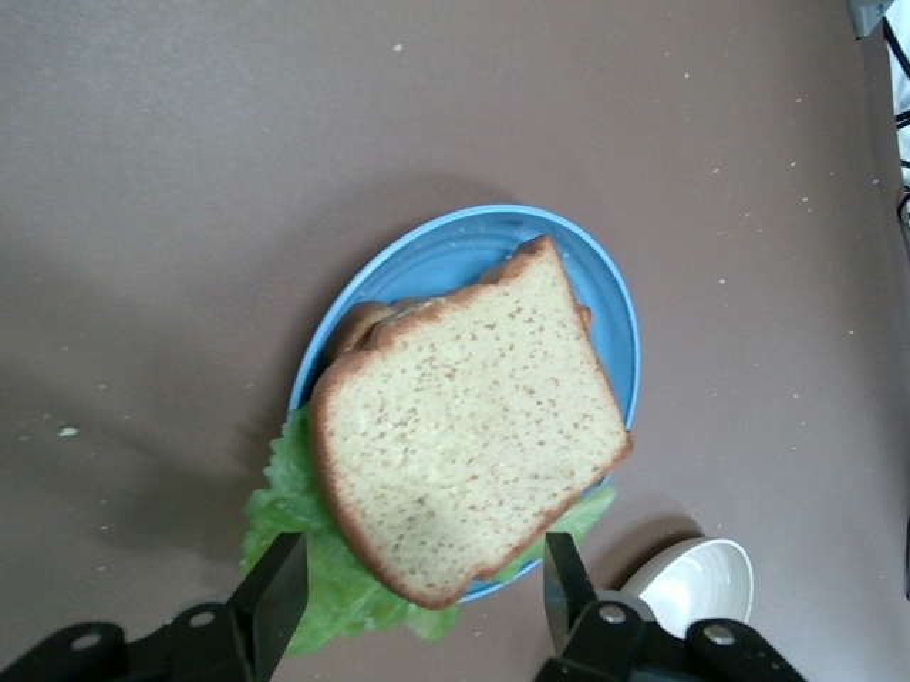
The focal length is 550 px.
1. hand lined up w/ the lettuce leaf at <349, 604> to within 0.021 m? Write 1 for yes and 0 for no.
0
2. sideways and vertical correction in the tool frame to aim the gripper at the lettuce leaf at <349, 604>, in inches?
1.3 to the left / 1.6 down
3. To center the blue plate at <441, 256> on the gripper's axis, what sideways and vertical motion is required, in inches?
0.1 to the right / 3.7 up
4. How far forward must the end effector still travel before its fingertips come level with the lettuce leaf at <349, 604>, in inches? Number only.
1.6
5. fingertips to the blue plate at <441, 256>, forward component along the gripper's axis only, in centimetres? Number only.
8.7
